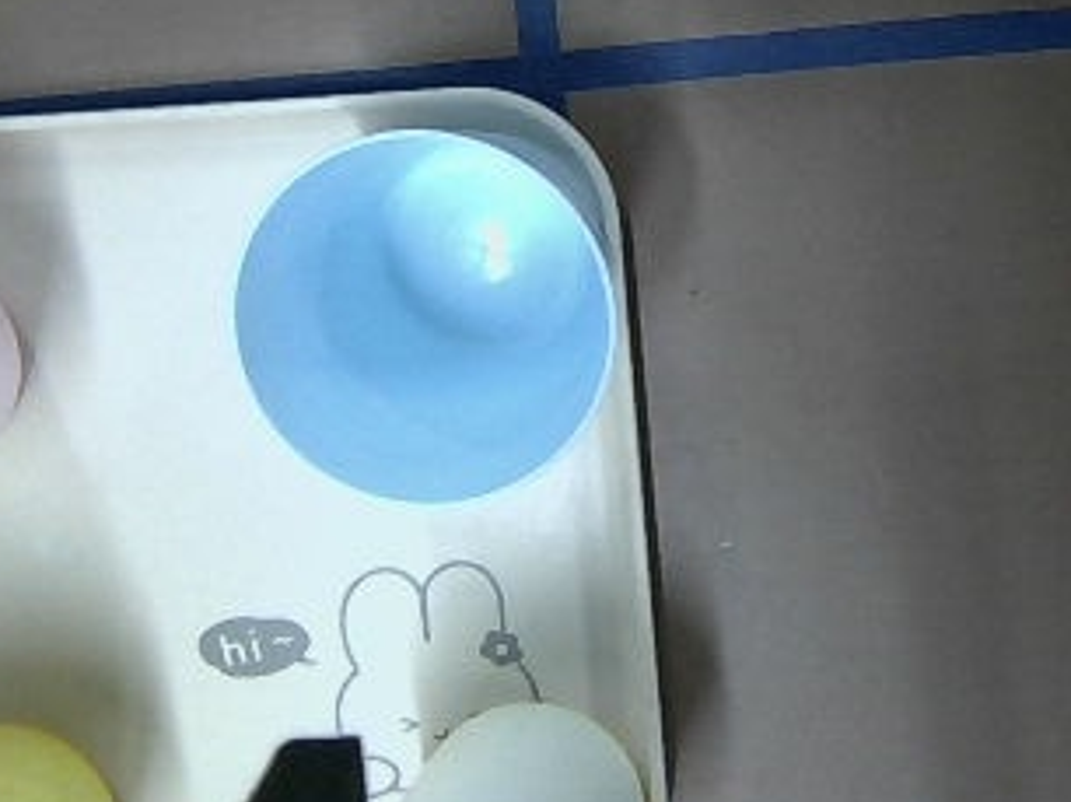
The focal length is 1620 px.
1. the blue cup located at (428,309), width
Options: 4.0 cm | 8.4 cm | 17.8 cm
8.4 cm
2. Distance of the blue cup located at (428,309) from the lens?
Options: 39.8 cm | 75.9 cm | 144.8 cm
39.8 cm
